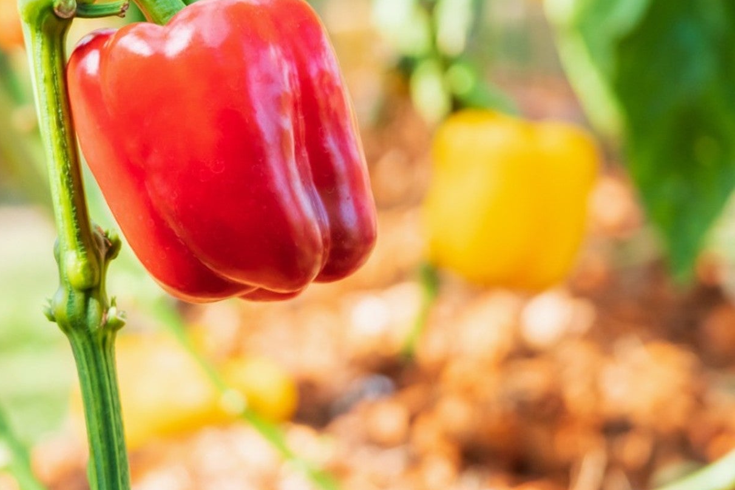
Estimate the real-world distance between the blurred yellow fruit at x=190, y=390 and the ripening pepper at x=227, y=146. In cm, please. Roughly is fine. 46 cm
How far away from the viewer does the ripening pepper at x=227, y=146 sit? In cm, please. Roughly is fine. 42 cm
Is the width of the ripening pepper at x=227, y=146 above 5 cm? yes
